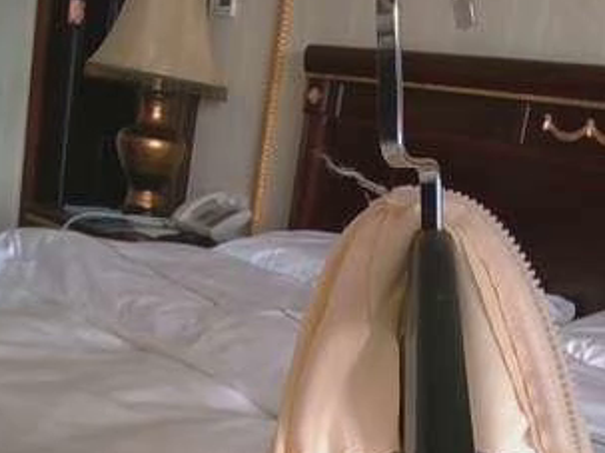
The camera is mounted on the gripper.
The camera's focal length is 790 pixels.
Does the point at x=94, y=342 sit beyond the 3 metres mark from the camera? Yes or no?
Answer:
No.
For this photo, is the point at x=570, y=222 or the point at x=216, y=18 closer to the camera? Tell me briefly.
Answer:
The closer one is the point at x=570, y=222.
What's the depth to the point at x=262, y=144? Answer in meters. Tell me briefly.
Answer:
I'd say 2.59 metres.
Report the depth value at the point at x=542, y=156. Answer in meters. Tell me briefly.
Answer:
I'd say 1.85 metres.
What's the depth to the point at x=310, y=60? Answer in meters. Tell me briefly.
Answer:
It's roughly 2.35 metres from the lens.
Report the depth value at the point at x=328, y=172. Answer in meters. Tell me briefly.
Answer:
2.34 metres or so.
